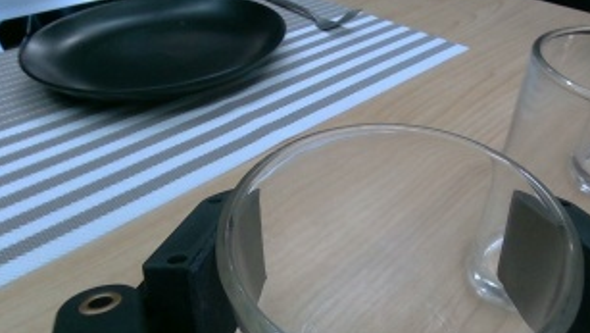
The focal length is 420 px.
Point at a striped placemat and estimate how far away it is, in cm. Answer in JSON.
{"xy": [81, 156], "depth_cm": 27.2}
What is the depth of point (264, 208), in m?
0.10
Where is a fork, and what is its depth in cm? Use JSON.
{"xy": [296, 8], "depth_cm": 47.3}
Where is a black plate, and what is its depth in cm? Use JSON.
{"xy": [154, 39], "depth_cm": 38.9}
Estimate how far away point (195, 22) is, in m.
0.41
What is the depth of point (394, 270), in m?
0.14
